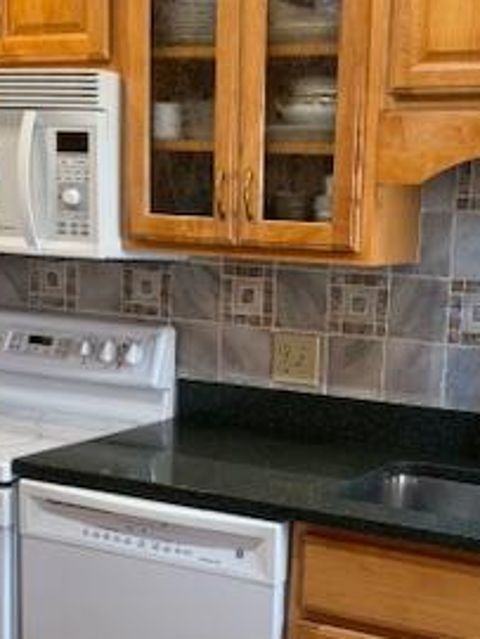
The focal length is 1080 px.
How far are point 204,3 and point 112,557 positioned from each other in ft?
3.85

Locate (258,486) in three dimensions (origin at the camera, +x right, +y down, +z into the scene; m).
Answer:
(0.04, 0.32, 2.09)

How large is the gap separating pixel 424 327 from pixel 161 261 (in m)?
0.72

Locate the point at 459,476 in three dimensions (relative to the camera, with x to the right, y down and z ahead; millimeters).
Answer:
(473, 338, 2289)

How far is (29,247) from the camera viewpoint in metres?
2.51

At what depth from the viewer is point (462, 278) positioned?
7.90 feet

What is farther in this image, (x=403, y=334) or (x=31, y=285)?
(x=31, y=285)

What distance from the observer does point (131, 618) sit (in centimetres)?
215

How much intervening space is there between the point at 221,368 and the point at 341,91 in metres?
0.83

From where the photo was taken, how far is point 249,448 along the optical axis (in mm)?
2441

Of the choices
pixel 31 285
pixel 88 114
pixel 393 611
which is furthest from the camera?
pixel 31 285

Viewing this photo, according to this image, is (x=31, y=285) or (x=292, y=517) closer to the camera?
(x=292, y=517)

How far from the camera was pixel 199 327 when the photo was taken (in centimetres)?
275

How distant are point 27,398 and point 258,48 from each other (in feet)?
3.66

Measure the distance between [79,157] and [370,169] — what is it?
67cm

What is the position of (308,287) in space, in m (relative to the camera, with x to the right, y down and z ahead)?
(0.17, -0.07, 2.60)

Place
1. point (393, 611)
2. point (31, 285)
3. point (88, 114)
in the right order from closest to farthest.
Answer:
point (393, 611)
point (88, 114)
point (31, 285)

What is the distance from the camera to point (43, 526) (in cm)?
224

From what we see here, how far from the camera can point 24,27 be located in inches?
100

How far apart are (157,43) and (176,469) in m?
0.93

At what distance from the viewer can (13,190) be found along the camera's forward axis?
8.22 ft

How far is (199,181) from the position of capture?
2402 millimetres

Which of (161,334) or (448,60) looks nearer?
(448,60)
